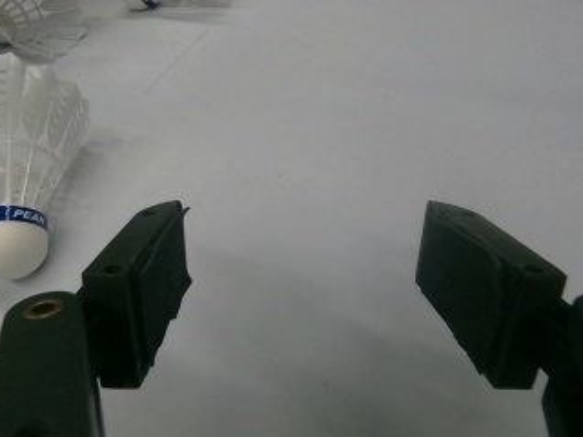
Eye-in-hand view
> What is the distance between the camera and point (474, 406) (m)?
About 0.108 meters.
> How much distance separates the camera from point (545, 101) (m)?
About 0.182 meters.
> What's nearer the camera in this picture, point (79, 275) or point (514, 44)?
Point (79, 275).
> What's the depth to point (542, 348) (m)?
About 0.072 meters.
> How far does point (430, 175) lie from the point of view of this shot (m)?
About 0.160 meters.
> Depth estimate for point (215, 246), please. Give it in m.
About 0.148 meters.
